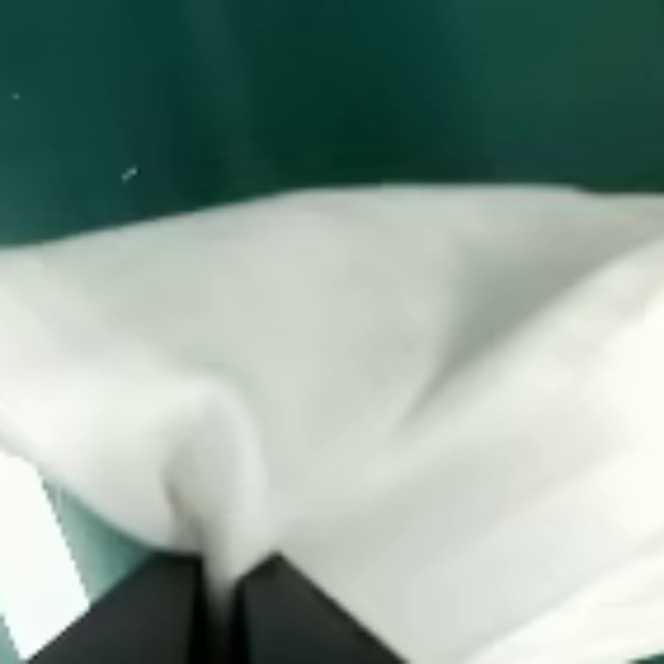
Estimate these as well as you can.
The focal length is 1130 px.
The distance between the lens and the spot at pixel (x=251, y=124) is 40 cm.
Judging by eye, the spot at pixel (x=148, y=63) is 40 cm from the camera.
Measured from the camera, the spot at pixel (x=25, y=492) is 38 cm away.
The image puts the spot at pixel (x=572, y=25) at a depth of 42 cm.
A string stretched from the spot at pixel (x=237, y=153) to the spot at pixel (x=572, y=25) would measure 13 cm.
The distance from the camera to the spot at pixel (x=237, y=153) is 40 cm.
